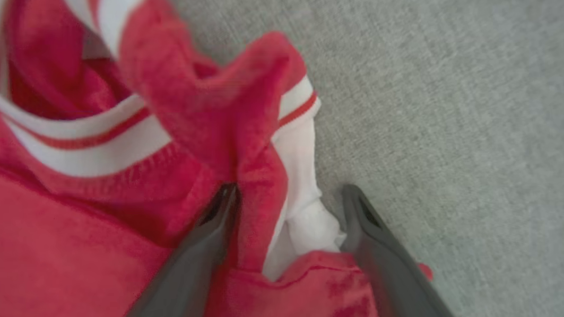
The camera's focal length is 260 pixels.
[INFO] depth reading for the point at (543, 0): 82 millimetres
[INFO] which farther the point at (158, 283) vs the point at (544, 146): the point at (544, 146)
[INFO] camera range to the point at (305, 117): 86 millimetres
